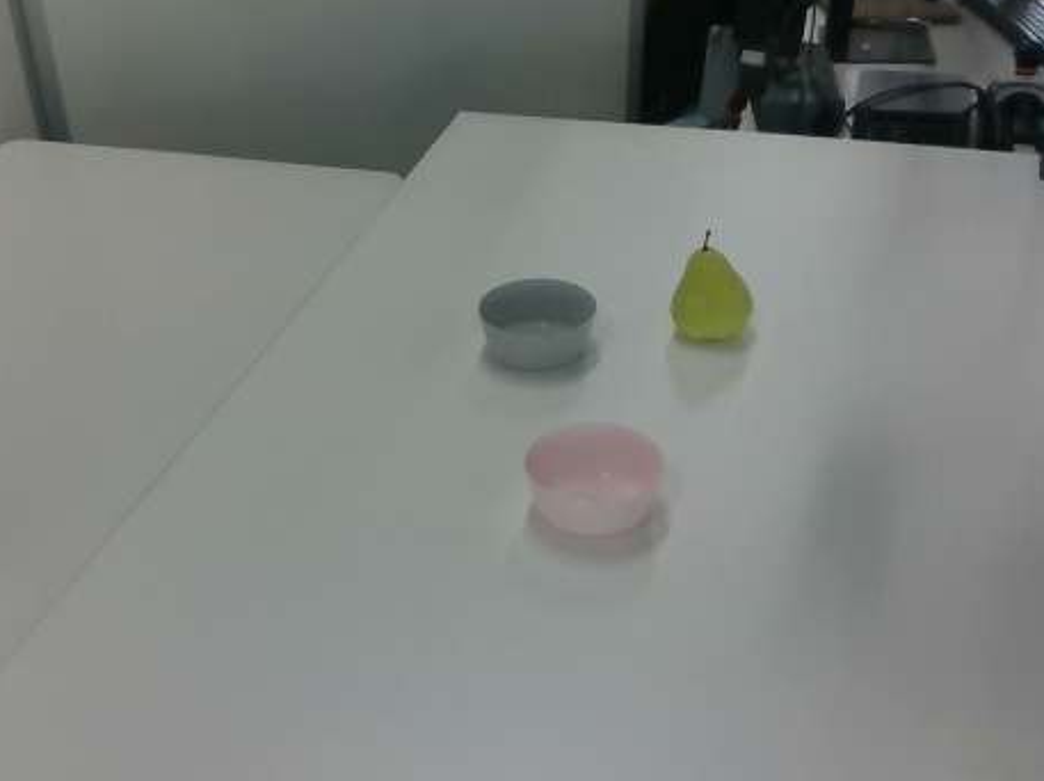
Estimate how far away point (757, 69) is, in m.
1.050
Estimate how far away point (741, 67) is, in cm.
106.3
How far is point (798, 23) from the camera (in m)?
1.116
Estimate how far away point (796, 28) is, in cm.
111.8
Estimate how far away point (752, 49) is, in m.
1.041
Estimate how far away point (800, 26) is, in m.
1.116
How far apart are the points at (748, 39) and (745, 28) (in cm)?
2.3
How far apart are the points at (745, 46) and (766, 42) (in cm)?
1.7
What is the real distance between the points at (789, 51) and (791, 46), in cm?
0.4
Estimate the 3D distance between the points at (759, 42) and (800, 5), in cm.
11.9
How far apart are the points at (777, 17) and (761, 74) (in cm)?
4.3
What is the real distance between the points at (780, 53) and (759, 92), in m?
0.094
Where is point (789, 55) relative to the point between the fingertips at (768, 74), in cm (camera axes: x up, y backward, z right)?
2.3, -2.8, 2.4
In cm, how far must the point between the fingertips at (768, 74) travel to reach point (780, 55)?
4.4
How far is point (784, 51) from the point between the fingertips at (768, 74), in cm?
4.4
